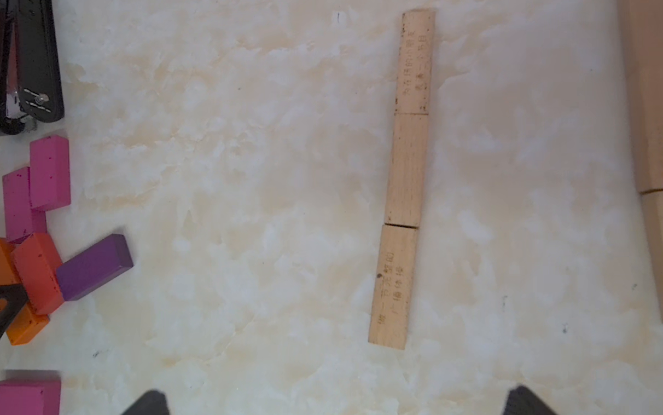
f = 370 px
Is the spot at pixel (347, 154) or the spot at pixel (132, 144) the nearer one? The spot at pixel (347, 154)
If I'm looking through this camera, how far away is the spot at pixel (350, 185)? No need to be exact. 28 cm
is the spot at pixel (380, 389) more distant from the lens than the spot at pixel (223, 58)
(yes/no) No
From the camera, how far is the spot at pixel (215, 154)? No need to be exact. 31 cm
